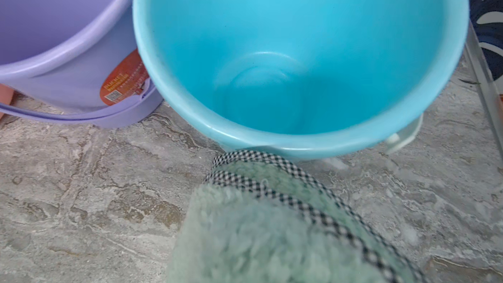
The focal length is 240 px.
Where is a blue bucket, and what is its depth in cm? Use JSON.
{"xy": [300, 37], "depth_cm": 29.2}
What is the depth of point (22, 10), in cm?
26.7
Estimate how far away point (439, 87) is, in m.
0.135
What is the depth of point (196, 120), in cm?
13.8
